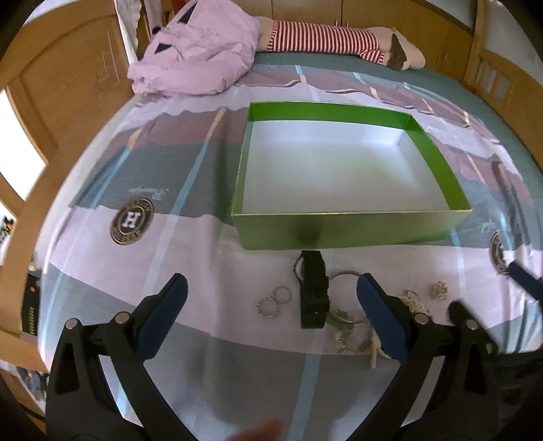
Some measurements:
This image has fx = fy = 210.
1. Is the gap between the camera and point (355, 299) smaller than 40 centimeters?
Yes.
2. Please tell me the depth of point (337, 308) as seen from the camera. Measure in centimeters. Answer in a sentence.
Measured from the camera, point (337, 308) is 19.2 centimeters away.
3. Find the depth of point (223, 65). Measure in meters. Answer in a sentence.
Along the camera's viewing axis, point (223, 65) is 0.448 meters out.
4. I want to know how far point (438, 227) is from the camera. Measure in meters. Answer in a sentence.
The camera is separated from point (438, 227) by 0.192 meters.
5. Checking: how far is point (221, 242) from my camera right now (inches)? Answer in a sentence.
The estimated depth of point (221, 242) from the camera is 9.2 inches.
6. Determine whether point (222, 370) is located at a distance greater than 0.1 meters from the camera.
Yes.
